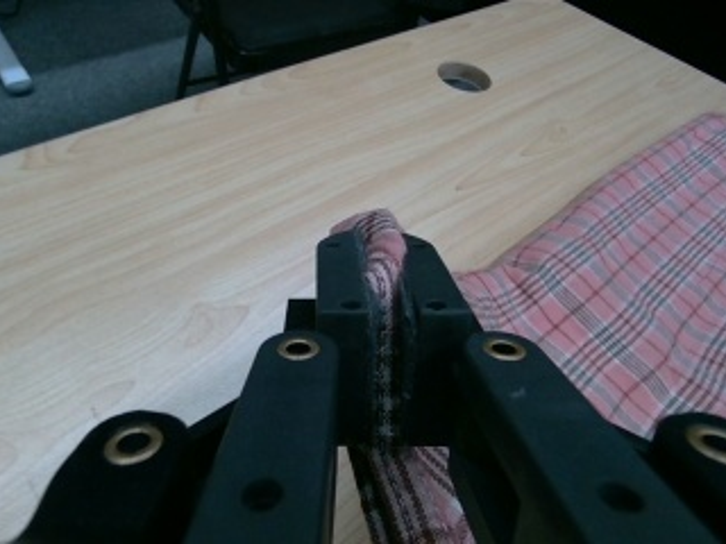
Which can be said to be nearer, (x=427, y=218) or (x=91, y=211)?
(x=91, y=211)

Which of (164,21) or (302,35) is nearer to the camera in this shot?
(302,35)

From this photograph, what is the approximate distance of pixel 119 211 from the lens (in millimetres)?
285

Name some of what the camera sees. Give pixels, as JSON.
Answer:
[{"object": "plaid fabric", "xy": [384, 300]}]

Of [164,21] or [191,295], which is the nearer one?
[191,295]

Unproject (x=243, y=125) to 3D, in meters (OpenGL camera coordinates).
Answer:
(-0.087, 0.107, -0.355)

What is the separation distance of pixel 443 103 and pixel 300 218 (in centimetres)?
18.7

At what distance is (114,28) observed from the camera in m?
1.622

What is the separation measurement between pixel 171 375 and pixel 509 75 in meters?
0.399

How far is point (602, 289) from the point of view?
29.5cm

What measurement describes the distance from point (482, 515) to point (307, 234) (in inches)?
9.51

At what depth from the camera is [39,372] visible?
0.714ft

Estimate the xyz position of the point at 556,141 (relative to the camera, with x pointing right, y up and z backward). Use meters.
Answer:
(0.156, 0.106, -0.408)

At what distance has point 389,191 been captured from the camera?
336 millimetres

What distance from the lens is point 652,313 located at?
0.975 ft

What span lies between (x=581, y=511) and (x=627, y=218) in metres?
0.335

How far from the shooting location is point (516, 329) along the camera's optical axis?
26.2 centimetres

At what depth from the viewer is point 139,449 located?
2.26 inches
